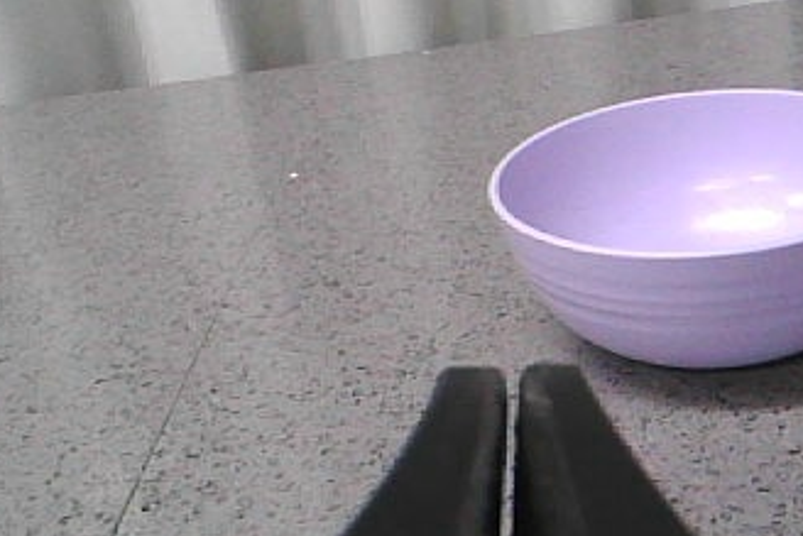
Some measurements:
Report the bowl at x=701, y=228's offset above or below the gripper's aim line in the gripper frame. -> 0.110 meters down
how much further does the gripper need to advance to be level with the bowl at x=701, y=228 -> 0.296 meters
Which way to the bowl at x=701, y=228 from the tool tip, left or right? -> right
